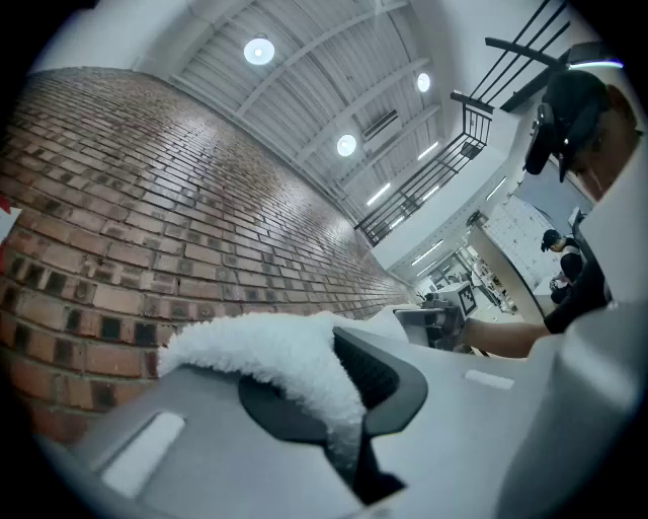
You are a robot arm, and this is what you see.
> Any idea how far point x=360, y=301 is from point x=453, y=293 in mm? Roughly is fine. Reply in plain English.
The distance is about 926 mm.
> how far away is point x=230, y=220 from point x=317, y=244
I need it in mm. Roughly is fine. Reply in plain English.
It's about 739 mm.
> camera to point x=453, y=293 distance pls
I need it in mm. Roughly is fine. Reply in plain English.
About 247 mm.
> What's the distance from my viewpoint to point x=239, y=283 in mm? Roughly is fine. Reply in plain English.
It's roughly 459 mm from the lens.
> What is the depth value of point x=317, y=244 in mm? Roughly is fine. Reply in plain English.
About 1262 mm from the camera.
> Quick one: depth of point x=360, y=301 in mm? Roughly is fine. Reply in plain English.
It's 1131 mm away.
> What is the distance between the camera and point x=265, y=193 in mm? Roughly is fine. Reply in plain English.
1199 mm, roughly.
